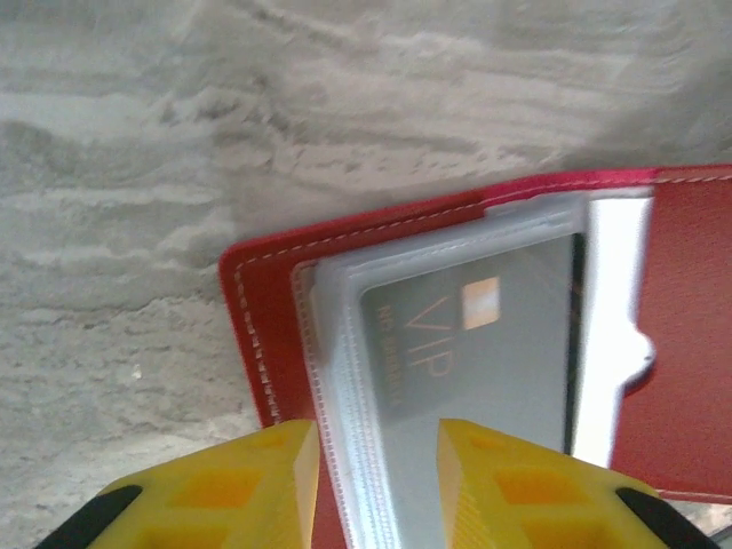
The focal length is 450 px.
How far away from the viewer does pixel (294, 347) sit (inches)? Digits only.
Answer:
3.8
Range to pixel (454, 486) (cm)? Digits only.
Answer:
7.5
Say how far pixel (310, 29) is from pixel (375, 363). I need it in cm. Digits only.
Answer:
6.6
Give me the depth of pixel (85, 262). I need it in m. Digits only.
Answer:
0.081
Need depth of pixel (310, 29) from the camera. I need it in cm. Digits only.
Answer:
7.9
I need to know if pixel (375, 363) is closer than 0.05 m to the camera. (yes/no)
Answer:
no
